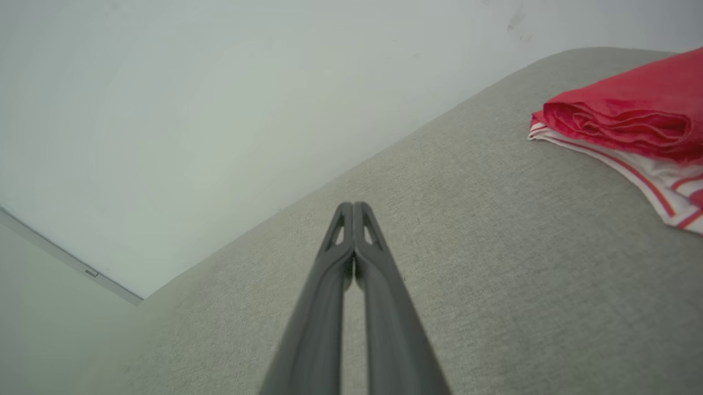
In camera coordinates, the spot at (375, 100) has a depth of 608 mm.
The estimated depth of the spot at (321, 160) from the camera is 682 mm.
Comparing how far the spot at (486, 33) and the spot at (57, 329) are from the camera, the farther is the spot at (57, 329).
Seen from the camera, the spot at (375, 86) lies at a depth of 593 mm.
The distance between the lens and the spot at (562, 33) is 538 mm.
